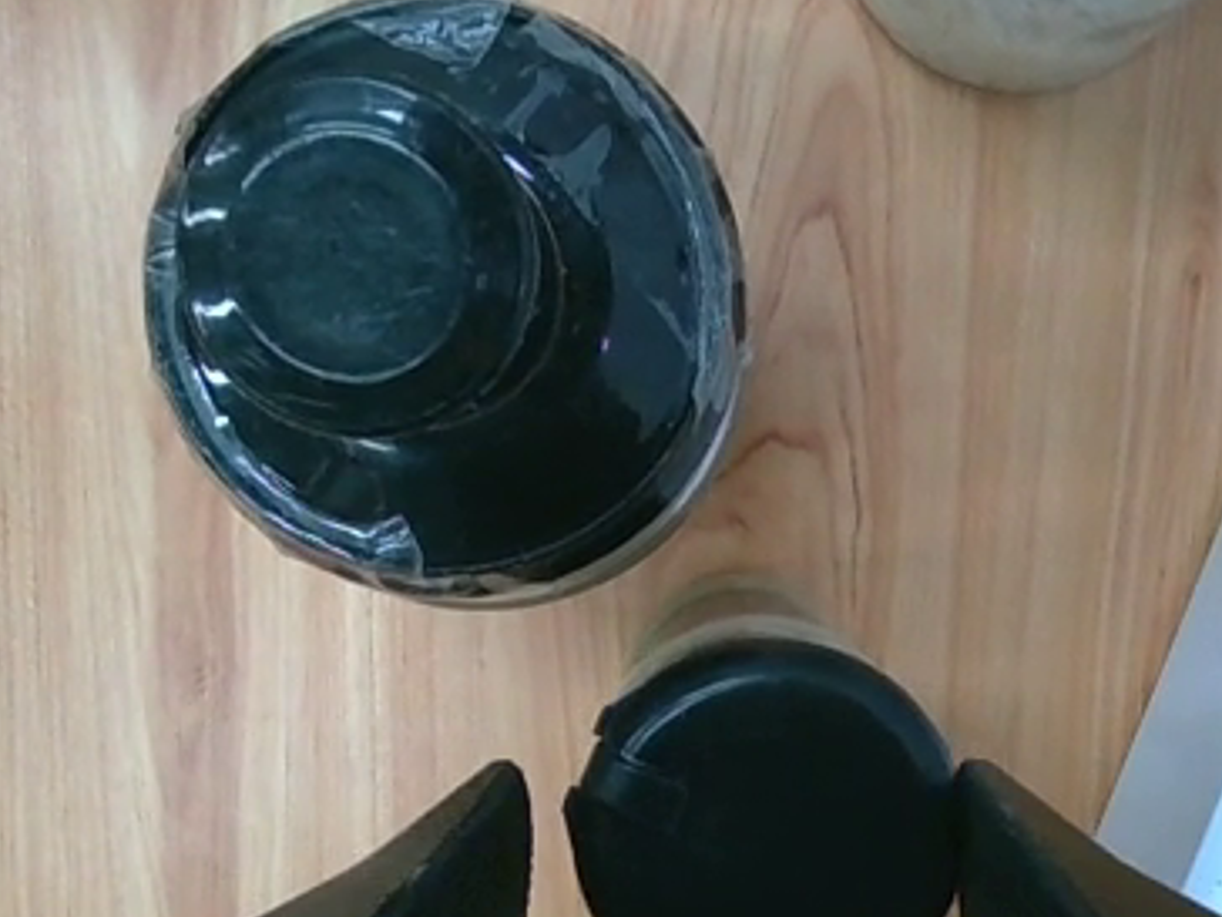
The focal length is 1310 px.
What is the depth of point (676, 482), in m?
0.130
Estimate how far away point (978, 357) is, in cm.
23.2
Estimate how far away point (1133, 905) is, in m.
0.102
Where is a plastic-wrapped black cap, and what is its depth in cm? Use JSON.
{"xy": [438, 287], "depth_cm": 8.7}
